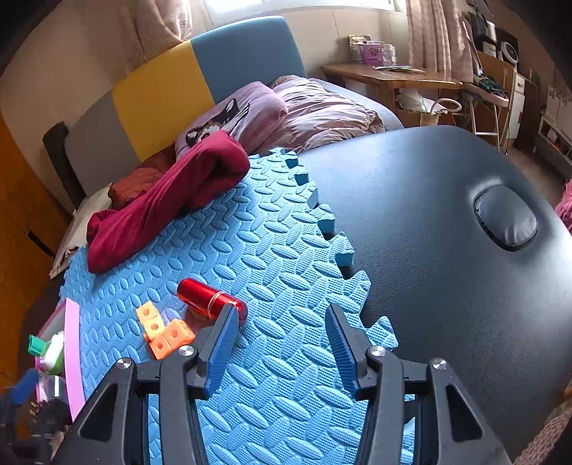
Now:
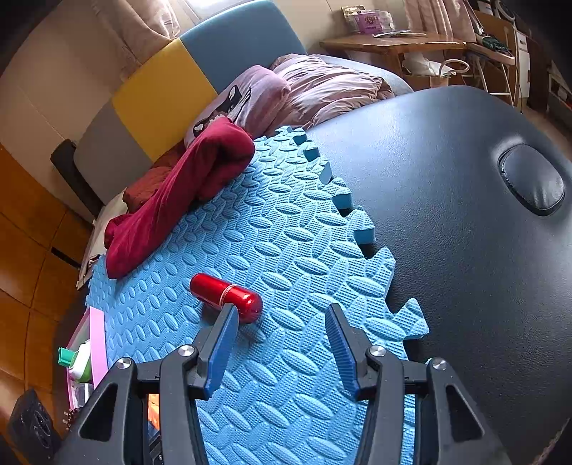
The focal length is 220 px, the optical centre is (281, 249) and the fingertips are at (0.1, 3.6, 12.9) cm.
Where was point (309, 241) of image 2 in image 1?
[293, 259]
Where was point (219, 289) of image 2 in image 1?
[208, 294]
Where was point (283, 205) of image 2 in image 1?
[271, 223]
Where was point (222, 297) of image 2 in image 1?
[210, 302]
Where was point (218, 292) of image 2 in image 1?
[207, 298]
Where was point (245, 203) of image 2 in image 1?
[234, 217]
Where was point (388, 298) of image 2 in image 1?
[362, 315]
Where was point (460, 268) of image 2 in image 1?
[429, 293]
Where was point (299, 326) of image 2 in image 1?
[280, 334]
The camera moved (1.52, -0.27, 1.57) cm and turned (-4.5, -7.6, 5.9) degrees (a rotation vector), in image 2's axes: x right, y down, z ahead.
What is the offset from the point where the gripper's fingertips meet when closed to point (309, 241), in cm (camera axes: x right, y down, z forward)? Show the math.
Match in image 1: (293, 259)
Lens distortion: small
Without the rotation = (293, 259) rotated by (4.5, 7.6, -5.9) degrees = (323, 239)
Parallax in x = 323 − 309 = 14 px
Pixels from centre = 323 − 281 = 42 px
Depth = (focal length × move right − pixels from centre × move ahead) / parallax = (220 × 1.52 − 42 × 1.57) / 14 = (334.4 − 65.94) / 14 = 268.46 / 14 = 19.2 cm
Right of the camera = (x − centre x) × depth / focal length = (309 − 281) × 19.2 / 220 = 2.4 cm
Down from the camera = (y − centre y) × depth / focal length = (241 − 249) × 19.2 / 220 = -0.7 cm
From the fingertips = (right, down, depth) − fingertips = (2.4, -0.7, 19.2) − (0.1, 3.6, 12.9) = (2.3, -4.3, 6.3) cm
Between the fingers? no
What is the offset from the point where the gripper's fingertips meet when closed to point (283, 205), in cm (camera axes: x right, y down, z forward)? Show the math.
Match in image 1: (271, 223)
Lens distortion: small
Without the rotation = (271, 223) rotated by (4.5, 7.6, -5.9) degrees = (297, 205)
Parallax in x = 297 − 283 = 14 px
Pixels from centre = 297 − 281 = 16 px
Depth = (focal length × move right − pixels from centre × move ahead) / parallax = (220 × 1.52 − 16 × 1.57) / 14 = (334.4 − 25.12) / 14 = 309.28 / 14 = 22.1 cm
Right of the camera = (x − centre x) × depth / focal length = (283 − 281) × 22.1 / 220 = 0.2 cm
Down from the camera = (y − centre y) × depth / focal length = (205 − 249) × 22.1 / 220 = -4.4 cm
From the fingertips = (right, down, depth) − fingertips = (0.2, -4.4, 22.1) − (0.1, 3.6, 12.9) = (0.1, -8.0, 9.2) cm
Between the fingers? no
